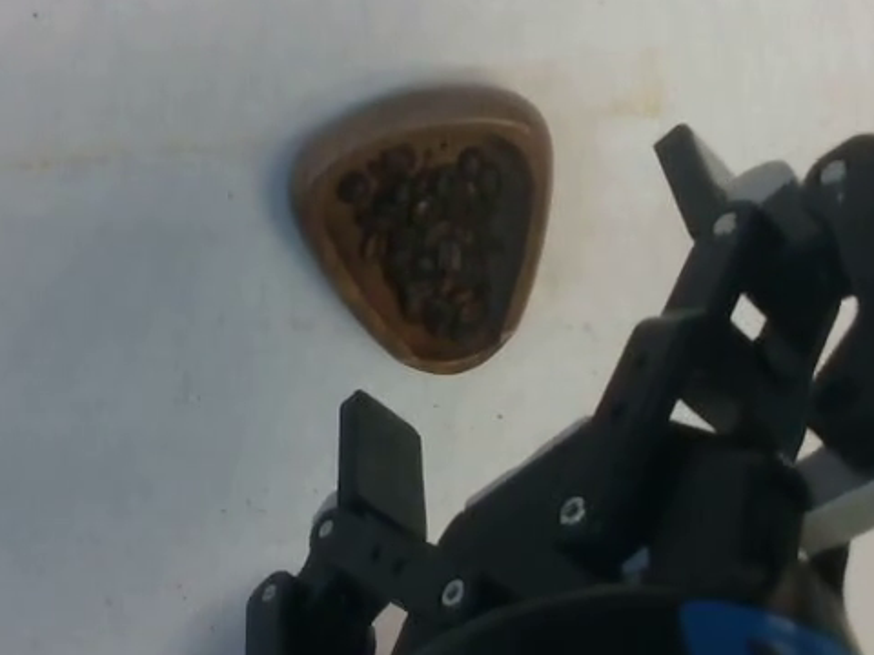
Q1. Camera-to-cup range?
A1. The depth of the cup is 13.3 inches.

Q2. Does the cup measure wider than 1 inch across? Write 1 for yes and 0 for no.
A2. 1

